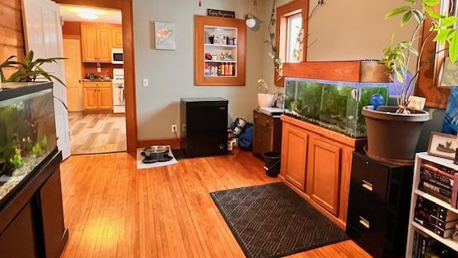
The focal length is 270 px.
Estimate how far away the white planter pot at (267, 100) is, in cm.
405.9
